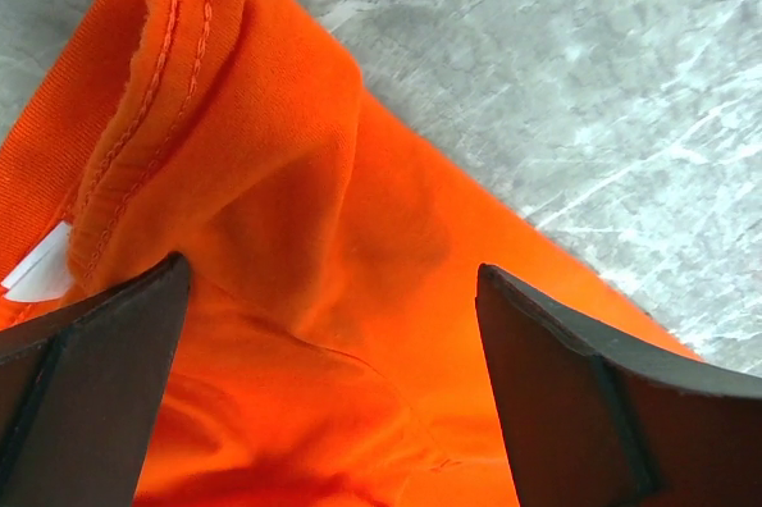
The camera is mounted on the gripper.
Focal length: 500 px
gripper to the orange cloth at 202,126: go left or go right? left
